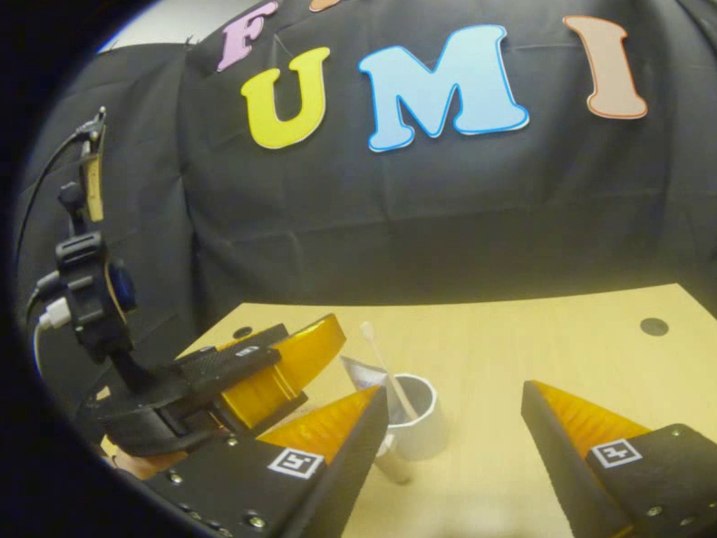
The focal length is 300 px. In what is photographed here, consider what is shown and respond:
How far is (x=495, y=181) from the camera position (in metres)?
0.516

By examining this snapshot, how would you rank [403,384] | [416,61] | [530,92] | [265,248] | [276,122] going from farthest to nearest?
[265,248] > [276,122] > [416,61] > [530,92] > [403,384]

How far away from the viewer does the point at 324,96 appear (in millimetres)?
641

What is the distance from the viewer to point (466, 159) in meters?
0.528

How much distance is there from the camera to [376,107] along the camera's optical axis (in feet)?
1.926

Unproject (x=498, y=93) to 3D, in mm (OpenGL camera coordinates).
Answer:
(245, 402, -431)

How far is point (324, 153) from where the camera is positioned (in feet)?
2.285

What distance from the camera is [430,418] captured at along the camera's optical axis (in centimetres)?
22.1

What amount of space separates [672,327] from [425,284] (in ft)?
1.808

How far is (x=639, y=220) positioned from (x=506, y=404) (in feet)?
1.697

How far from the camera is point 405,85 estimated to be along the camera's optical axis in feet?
1.737

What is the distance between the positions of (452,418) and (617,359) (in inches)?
9.82

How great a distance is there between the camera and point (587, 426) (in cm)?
7.0

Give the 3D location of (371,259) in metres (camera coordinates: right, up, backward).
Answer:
(0.032, 0.026, -0.737)

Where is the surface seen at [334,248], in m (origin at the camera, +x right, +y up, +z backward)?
(-0.065, 0.062, -0.777)

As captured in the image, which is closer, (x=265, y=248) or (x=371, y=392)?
(x=371, y=392)

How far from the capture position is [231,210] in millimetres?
913

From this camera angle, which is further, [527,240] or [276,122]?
[276,122]

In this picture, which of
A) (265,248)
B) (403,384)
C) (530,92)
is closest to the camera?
(403,384)

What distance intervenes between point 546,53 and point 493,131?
0.802 feet

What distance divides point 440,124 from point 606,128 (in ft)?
1.152

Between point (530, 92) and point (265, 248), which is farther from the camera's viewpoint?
point (265, 248)

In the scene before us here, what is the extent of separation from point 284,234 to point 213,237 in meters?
0.369
